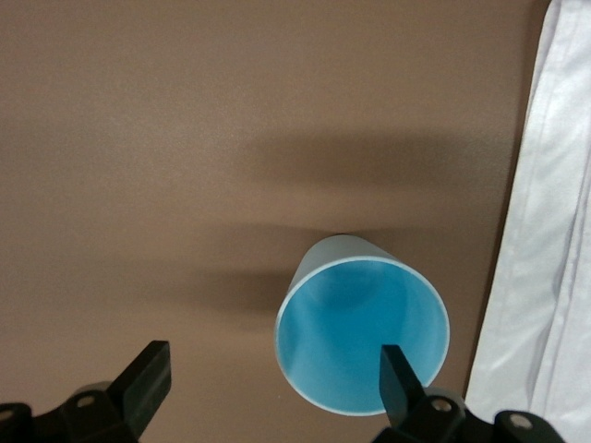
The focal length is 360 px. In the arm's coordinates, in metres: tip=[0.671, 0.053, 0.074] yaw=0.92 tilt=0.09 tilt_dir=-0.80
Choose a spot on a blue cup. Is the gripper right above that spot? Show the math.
Blue cup: pixel (355, 300)
Where the gripper would land: (275, 360)
Error right in the image ≈ 0.048 m
Error up in the image ≈ -0.001 m
Image right, in the arm's axes = (cos(yaw), sin(yaw)) = (cos(0.92), sin(0.92)) = (0.606, 0.796)
Image up, in the arm's axes = (-sin(yaw), cos(yaw)) = (-0.796, 0.606)
Move = error right × image right + error up × image up = 0.048 × (0.606, 0.796) + (-0.001) × (-0.796, 0.606) = (0.030, 0.038) m
Target = tip + move = (0.671, 0.053) + (0.030, 0.038) = (0.701, 0.091) m
Length of the move = √(0.030² + 0.038²) = 0.048 m
Lined up (within 0.02 m)? 0.048 ≥ 0.02, so no
